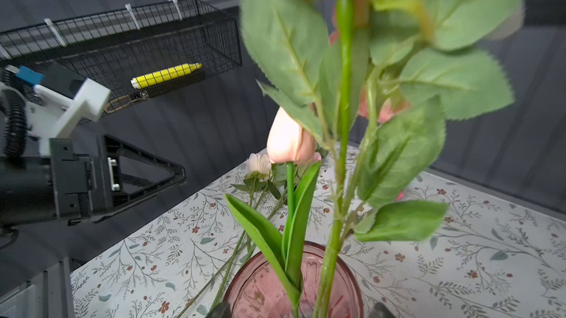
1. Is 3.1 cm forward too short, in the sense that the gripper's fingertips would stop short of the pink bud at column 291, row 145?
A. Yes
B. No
A. Yes
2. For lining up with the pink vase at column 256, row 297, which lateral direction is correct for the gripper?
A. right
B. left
B. left
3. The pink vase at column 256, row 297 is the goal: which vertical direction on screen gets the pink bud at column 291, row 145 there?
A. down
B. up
A. down
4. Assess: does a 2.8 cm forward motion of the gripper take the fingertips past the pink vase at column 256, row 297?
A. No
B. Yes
A. No
